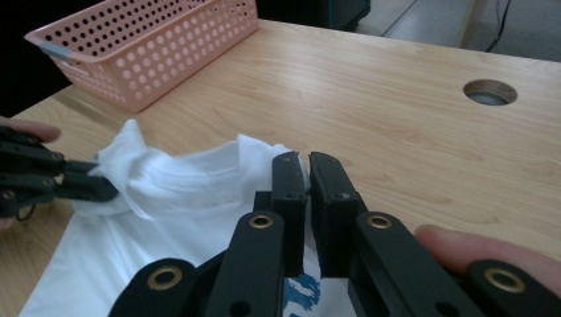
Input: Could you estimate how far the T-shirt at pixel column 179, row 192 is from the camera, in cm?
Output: Approximately 23.0 centimetres
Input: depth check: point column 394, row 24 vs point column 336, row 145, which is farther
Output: Point column 394, row 24
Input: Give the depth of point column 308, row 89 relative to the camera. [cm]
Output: Approximately 36.3 centimetres
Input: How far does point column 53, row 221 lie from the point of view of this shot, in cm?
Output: Approximately 27.6 centimetres
